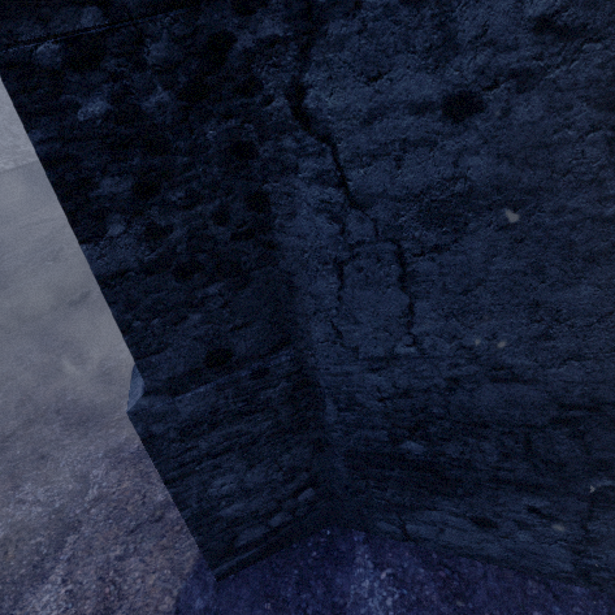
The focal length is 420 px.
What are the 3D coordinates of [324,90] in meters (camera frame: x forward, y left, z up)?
(2.29, -0.09, 1.25)

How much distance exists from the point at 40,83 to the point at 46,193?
3048 cm

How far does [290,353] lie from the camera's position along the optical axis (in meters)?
3.47

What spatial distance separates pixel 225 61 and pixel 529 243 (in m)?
2.07

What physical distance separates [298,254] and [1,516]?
5608 millimetres

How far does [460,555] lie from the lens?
4.18 m

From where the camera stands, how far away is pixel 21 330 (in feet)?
33.5

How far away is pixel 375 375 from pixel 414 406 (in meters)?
0.39

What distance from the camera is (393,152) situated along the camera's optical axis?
2386 millimetres

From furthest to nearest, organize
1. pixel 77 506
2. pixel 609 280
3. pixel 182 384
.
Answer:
pixel 77 506
pixel 182 384
pixel 609 280

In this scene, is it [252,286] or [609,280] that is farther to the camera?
[252,286]

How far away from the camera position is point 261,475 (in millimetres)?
3905

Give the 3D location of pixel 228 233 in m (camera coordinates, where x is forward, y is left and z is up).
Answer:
(2.85, 0.56, 0.53)

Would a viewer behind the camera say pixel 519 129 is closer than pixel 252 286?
Yes

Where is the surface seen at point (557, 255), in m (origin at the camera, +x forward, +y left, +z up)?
(2.43, -1.39, 0.30)

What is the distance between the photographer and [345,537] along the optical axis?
450 cm

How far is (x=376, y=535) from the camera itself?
4461 mm

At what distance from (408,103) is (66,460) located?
6.54 m

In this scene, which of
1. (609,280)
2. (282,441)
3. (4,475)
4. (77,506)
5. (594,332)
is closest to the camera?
(609,280)

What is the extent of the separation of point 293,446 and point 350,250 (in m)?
2.00

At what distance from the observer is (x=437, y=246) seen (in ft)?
8.59

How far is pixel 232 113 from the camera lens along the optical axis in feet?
8.24
